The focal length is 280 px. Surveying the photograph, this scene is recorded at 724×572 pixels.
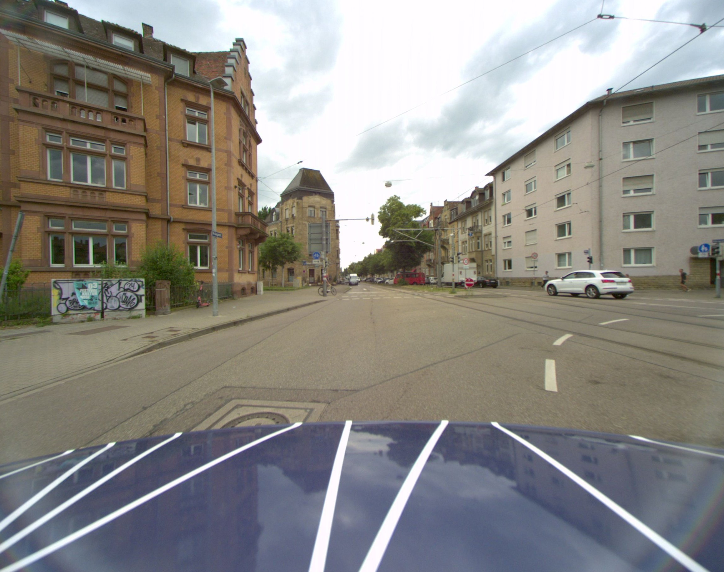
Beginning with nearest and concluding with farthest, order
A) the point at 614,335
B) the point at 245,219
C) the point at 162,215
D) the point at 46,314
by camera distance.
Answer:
the point at 614,335, the point at 46,314, the point at 162,215, the point at 245,219

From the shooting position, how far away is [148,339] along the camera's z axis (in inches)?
286

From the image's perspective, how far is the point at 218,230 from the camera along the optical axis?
16797 millimetres

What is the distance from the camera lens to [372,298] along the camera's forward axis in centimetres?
2198

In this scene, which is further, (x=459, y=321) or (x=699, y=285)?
(x=699, y=285)

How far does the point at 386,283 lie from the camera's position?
53953 mm

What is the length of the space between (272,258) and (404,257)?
17.5 m

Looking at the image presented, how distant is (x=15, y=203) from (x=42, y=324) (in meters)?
7.62

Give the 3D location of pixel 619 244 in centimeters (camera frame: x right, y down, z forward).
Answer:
(2104, -345, 2432)

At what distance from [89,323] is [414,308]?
12.8m

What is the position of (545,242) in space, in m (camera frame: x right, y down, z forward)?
(18.92, -4.52, 30.27)

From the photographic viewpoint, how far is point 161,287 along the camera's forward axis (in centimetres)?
1023

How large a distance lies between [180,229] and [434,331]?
49.5 feet

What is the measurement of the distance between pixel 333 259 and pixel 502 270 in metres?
27.3

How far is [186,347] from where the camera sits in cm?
700

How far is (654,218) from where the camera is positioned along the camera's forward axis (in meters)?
23.7

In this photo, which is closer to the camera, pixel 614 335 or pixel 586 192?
pixel 614 335

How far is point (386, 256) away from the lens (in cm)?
4959

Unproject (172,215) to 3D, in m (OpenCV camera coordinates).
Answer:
(-10.72, -3.94, 15.41)

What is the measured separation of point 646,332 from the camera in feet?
26.7

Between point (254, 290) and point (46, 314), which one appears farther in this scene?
point (254, 290)

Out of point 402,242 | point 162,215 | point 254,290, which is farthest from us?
point 402,242

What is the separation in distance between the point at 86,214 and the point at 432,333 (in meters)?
15.5
